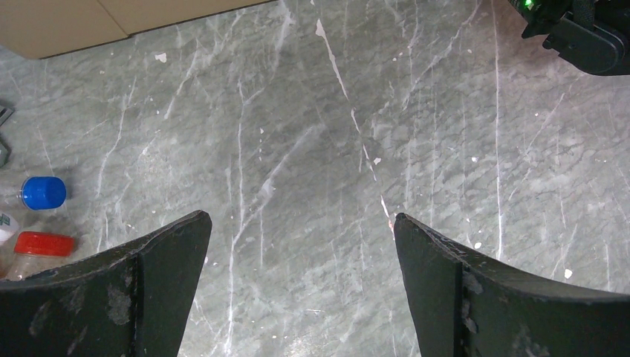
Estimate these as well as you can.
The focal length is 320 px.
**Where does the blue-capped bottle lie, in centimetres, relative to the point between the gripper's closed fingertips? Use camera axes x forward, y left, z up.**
13.1, 23.6, 0.6

